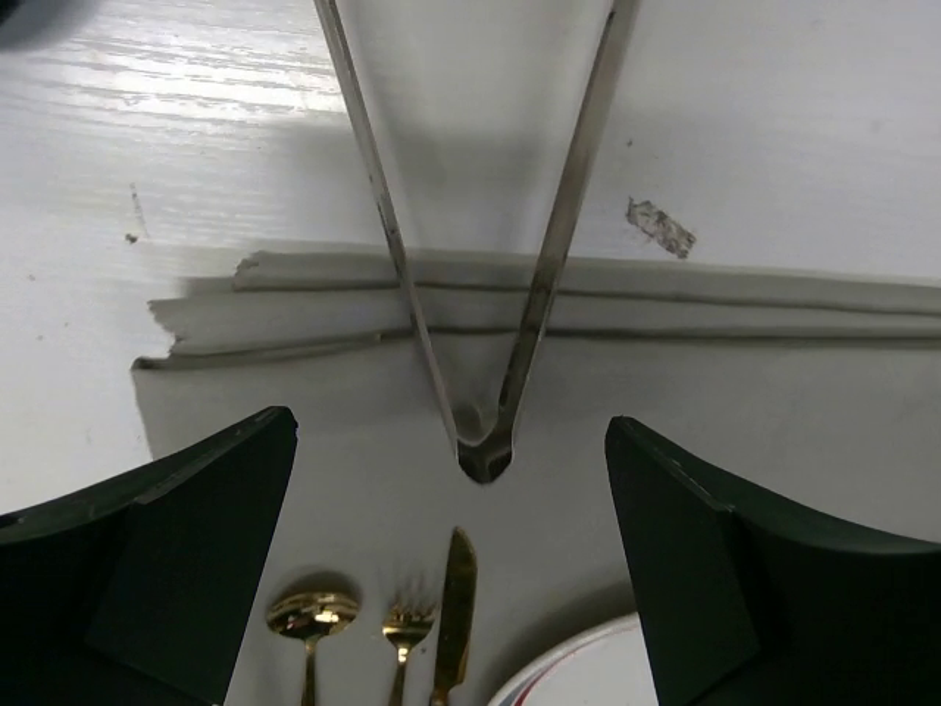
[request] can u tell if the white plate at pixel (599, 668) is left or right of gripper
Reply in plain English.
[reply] The white plate at pixel (599, 668) lies to the gripper's right.
